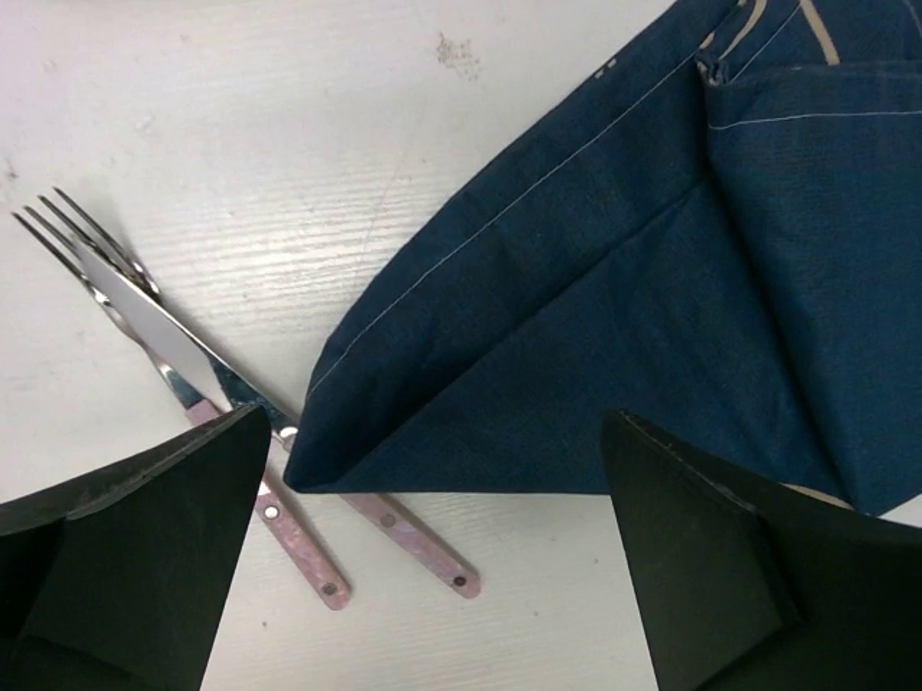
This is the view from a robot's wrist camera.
the cloth at [689, 252] along-axis offset from the fingertips:
12.0 centimetres
the cloth at [689, 252] horizontal side vs hand:
right
